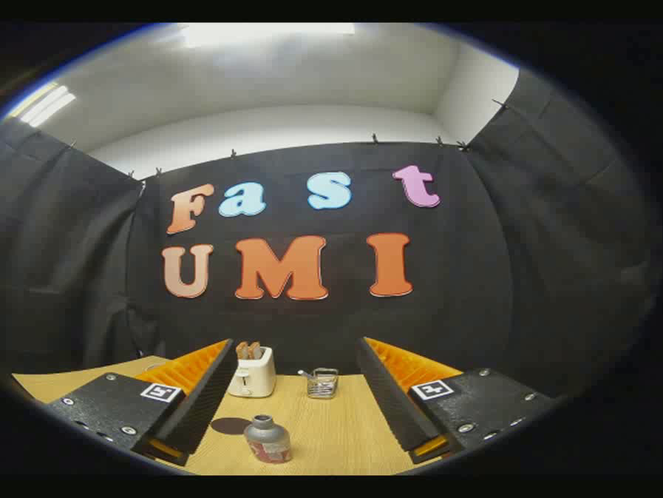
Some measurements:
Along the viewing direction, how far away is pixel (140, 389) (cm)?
5.6 centimeters
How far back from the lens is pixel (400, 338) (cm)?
86.6 centimeters
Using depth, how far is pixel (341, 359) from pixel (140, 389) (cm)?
90.6 centimeters
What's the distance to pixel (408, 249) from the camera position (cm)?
93.9 centimeters
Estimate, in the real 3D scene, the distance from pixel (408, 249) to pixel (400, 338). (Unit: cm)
40.3 centimeters
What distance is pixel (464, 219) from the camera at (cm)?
95.5 centimeters
